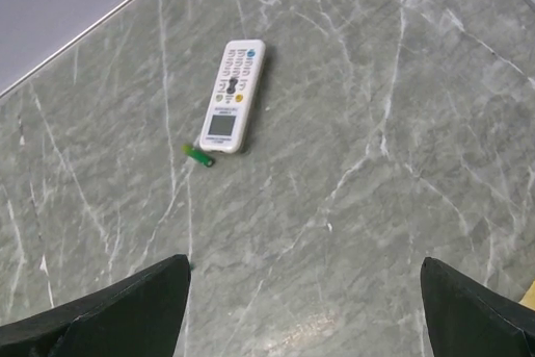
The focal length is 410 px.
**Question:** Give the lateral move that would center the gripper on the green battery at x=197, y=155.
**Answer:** 5.1 inches left

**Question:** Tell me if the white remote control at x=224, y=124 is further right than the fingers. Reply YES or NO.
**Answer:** NO

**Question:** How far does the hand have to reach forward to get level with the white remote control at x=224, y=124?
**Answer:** approximately 10.5 inches

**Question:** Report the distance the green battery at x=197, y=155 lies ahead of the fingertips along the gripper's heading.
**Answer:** approximately 10.1 inches

